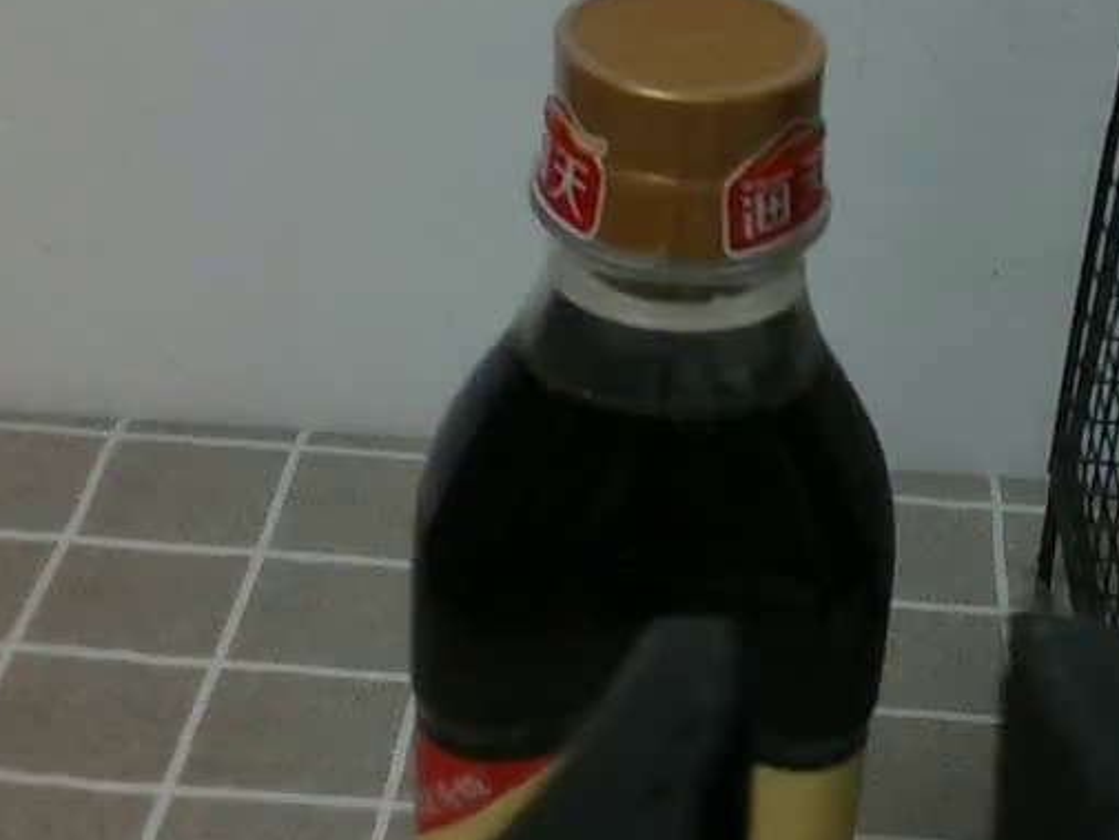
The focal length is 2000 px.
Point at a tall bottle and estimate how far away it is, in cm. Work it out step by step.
Pixel: (659, 475)
Edges: (424, 476), (891, 527)
Size in pixels = sqrt((891 - 424)^2 + (527 - 476)^2) = 470 px
Real size: about 5.8 cm
Depth = focal length * real size / size in pixels = 2000 * 5.8 / 470 = 24.7 cm
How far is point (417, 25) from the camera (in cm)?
48.8
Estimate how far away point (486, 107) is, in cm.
50.2
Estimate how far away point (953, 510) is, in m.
0.557
